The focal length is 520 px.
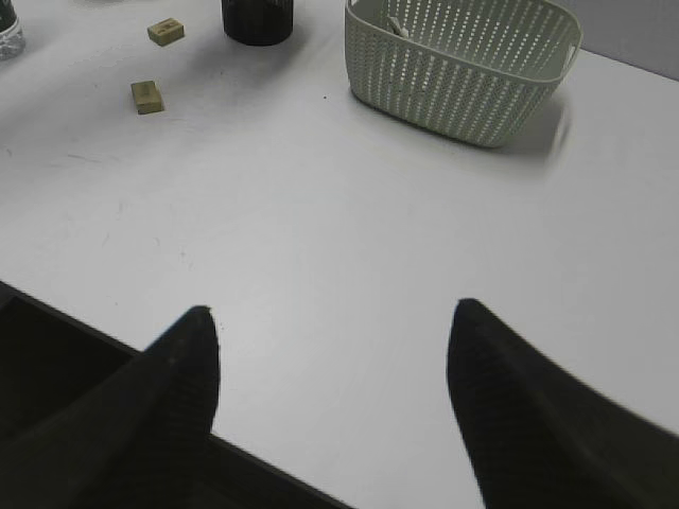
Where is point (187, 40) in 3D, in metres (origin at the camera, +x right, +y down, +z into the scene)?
(-0.163, -0.206, 0.555)

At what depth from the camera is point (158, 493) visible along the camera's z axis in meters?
0.083

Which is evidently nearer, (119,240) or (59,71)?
(119,240)

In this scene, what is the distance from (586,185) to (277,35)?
34.9 centimetres

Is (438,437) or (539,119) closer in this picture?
(438,437)

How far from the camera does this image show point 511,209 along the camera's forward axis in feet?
1.496

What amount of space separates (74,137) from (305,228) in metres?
0.220

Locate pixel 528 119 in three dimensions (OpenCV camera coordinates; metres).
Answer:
(0.165, -0.103, 0.463)

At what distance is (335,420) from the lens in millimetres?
331

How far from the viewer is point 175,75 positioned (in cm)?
51.9

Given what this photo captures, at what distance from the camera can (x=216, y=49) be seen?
1.812 feet

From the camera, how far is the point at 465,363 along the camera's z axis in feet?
0.359

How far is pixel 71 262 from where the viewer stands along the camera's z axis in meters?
0.381

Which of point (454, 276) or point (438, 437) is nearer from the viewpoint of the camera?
point (438, 437)

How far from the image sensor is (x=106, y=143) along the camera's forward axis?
0.455m

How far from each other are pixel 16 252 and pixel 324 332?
23.1cm

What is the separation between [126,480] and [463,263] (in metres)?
0.367
